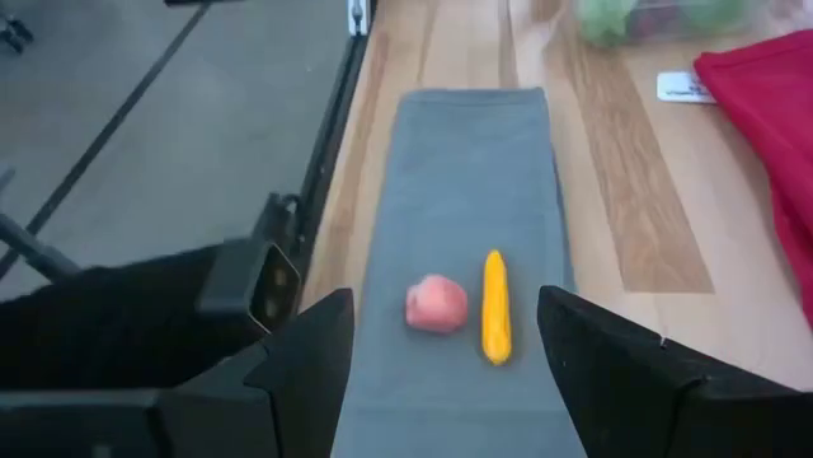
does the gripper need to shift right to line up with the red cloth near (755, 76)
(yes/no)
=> Yes
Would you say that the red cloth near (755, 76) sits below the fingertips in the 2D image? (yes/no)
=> No
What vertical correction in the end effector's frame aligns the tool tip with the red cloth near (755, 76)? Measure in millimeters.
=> 56 millimeters up
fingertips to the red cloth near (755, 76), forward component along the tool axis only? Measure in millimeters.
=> Approximately 221 millimeters
